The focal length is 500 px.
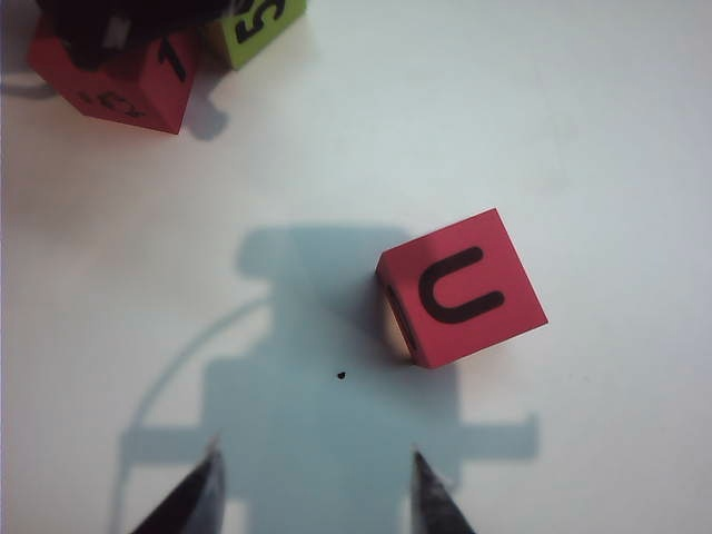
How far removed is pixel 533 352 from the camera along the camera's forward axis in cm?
24.4

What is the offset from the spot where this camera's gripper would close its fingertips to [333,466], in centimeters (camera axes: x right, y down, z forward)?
(-0.4, 5.5, 13.7)

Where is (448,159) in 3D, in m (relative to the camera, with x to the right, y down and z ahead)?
(0.044, -0.054, 0.259)

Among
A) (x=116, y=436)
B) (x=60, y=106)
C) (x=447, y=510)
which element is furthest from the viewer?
(x=60, y=106)

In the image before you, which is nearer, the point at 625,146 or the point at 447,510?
the point at 447,510

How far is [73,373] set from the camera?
0.236m

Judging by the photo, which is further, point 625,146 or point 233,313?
point 625,146

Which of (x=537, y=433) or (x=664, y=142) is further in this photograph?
(x=664, y=142)

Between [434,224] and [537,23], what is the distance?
12.5cm

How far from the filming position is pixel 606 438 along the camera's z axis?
239 millimetres

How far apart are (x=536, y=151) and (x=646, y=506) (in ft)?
0.581

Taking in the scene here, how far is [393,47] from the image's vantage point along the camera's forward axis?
26.8cm

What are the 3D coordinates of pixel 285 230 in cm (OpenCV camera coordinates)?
(-3.8, -1.7, 25.0)

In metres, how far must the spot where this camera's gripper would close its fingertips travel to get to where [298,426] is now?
0.146

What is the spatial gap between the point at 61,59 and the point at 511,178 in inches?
8.20

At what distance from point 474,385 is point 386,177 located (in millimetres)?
111

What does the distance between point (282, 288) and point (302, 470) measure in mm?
84

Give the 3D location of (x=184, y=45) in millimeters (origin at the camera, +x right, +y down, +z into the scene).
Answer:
(-84, -104, 240)

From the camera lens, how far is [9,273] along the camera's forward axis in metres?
0.242

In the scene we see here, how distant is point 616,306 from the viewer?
249mm

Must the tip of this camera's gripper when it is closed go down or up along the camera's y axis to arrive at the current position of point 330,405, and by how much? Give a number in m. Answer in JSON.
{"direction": "down", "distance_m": 0.028}

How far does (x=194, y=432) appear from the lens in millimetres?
233

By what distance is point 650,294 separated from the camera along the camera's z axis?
0.250 meters

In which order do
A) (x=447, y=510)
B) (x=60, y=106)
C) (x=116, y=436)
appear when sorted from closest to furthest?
(x=447, y=510) → (x=116, y=436) → (x=60, y=106)

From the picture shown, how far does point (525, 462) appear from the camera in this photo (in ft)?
0.773

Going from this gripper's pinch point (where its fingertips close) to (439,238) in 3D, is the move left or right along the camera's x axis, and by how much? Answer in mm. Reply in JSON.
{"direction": "right", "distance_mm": 40}

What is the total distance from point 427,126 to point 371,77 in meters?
0.040
